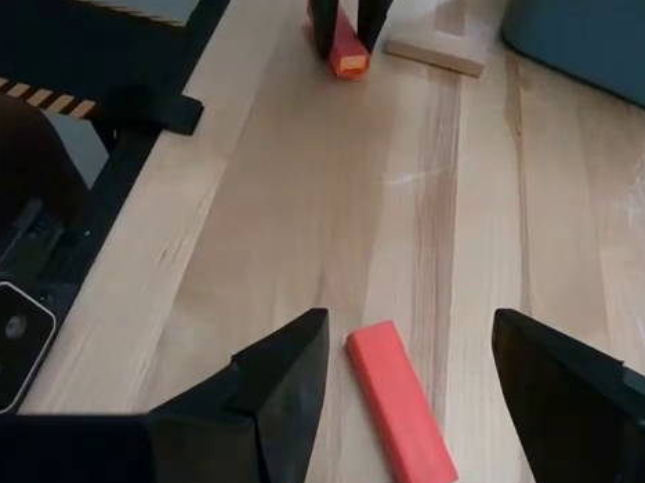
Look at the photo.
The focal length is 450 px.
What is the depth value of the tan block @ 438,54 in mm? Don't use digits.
Three hundred twenty-five millimetres

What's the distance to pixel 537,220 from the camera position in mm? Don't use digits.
Two hundred seventy millimetres

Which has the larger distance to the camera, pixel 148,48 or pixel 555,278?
Pixel 148,48

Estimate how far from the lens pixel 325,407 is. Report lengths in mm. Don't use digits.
Two hundred six millimetres

